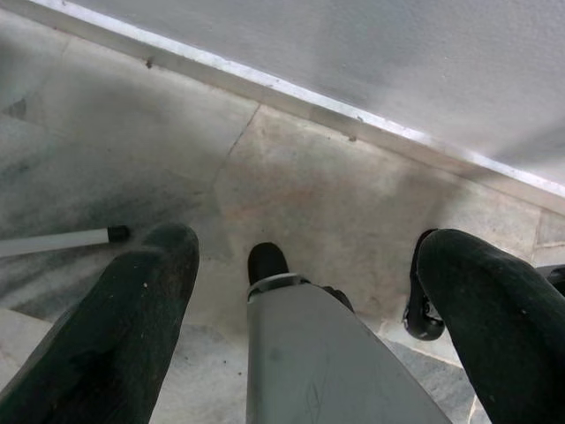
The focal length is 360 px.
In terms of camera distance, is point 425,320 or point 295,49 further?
point 425,320

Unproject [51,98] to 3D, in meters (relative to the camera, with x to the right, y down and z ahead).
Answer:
(-0.393, -0.188, 0.597)

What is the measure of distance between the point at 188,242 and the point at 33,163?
653mm

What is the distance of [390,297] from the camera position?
0.636m

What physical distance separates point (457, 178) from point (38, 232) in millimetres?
720

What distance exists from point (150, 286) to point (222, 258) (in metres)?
0.561

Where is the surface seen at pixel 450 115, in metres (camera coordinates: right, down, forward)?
(0.206, -0.121, 0.453)

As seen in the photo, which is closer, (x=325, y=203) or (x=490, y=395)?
(x=490, y=395)

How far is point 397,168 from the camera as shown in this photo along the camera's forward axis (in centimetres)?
62.4

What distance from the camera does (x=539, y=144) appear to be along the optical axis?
0.445 meters

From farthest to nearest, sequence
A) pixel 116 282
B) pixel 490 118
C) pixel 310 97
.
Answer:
pixel 310 97
pixel 490 118
pixel 116 282

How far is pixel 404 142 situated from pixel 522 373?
0.559m

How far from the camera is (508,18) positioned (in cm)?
27.0

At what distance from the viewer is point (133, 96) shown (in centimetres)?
59.9

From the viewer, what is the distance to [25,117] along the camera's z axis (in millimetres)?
597

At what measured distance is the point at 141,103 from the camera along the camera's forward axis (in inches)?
23.64

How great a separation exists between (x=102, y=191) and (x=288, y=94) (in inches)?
13.73

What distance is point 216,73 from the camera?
57.1 cm

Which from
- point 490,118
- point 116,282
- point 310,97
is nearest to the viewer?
point 116,282

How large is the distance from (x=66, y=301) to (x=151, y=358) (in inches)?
25.13

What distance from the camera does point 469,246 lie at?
84 mm

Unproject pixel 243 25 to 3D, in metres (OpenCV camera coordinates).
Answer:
(-0.051, -0.216, 0.417)

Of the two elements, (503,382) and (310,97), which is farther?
(310,97)
